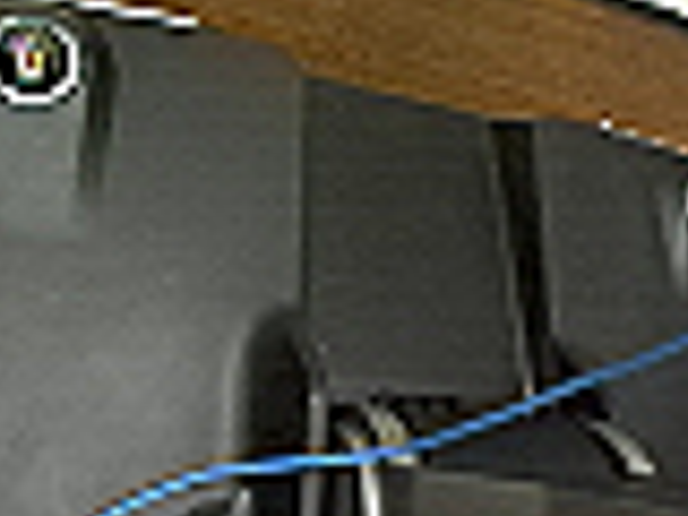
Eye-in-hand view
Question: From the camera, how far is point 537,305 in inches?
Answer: 22.4 inches

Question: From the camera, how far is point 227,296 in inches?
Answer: 18.0 inches

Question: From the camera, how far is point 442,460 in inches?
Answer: 15.7 inches

